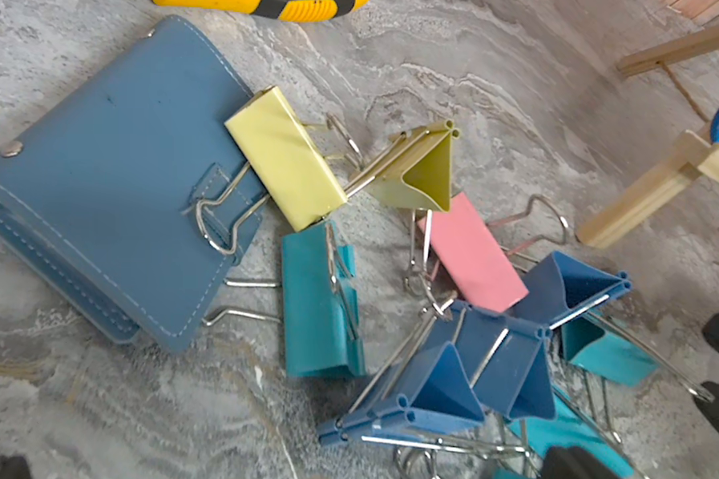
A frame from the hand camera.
Measure the width of the blue wallet near (87,195) from the image. (in cm) Round it. Format: JSON Answer: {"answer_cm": 10}
